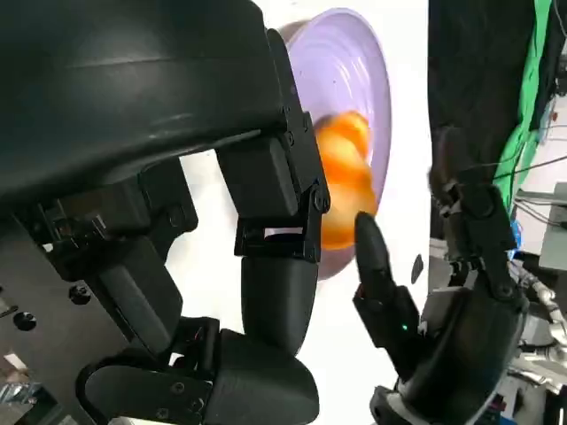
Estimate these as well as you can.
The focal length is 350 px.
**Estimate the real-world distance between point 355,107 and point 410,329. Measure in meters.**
About 0.191 meters apart.

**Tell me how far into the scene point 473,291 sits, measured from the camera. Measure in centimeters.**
17.3 centimeters or so.

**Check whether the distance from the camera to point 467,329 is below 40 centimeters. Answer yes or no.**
Yes

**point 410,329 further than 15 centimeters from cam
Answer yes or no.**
Yes

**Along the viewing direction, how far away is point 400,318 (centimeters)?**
It's roughly 20.7 centimeters from the lens.

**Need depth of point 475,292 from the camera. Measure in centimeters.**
It's roughly 17.2 centimeters from the lens.

